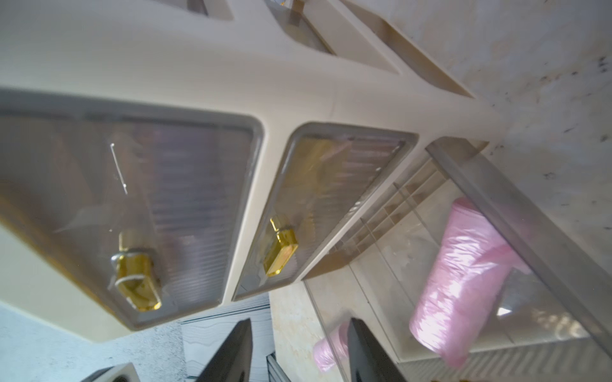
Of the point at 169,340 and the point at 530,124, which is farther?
the point at 169,340

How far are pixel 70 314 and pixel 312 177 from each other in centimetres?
13.4

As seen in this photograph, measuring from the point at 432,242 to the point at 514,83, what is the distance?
11.4cm

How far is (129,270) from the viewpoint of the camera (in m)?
0.089

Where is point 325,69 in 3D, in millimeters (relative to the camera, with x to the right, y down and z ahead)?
(7, -38, 66)

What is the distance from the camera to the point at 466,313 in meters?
0.131

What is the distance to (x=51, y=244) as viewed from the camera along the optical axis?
0.239ft

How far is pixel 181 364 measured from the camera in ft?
1.720

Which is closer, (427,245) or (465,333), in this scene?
(465,333)

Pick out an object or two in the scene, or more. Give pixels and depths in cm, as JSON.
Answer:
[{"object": "stored roll", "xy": [462, 273], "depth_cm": 12.5}]

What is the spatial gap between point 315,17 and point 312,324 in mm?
403

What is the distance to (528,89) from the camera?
0.413ft

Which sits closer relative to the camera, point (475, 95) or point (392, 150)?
point (392, 150)

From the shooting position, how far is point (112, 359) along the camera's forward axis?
1.531ft

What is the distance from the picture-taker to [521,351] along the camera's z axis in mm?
138

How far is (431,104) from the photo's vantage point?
88 mm

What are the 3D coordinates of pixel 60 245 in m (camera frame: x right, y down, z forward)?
(-0.084, 0.014, 0.075)

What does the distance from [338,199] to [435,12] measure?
16.6 cm
